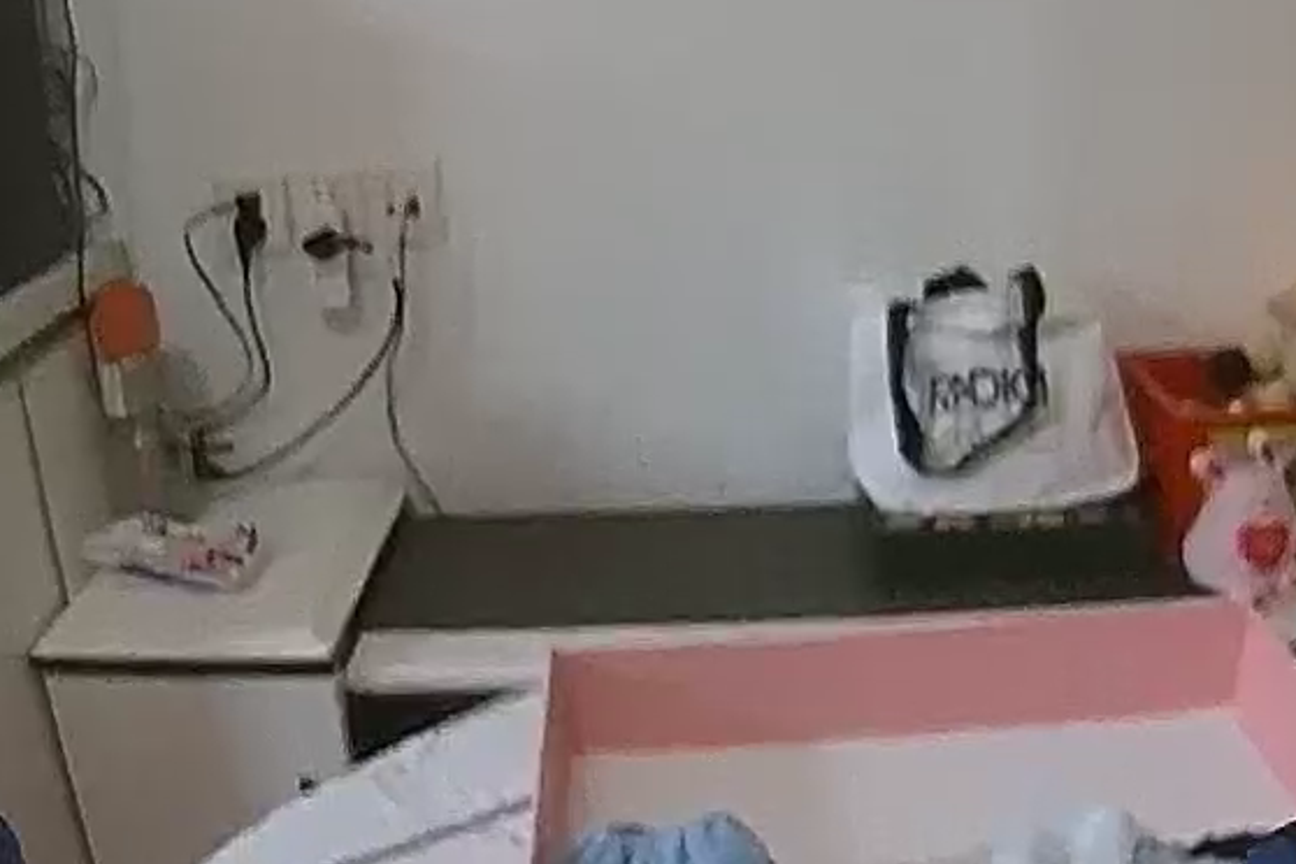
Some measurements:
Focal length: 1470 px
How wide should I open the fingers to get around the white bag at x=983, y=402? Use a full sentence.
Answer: The width of the white bag at x=983, y=402 is 11.7 inches.
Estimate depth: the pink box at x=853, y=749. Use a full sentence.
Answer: The range from the camera to the pink box at x=853, y=749 is 24.4 inches.
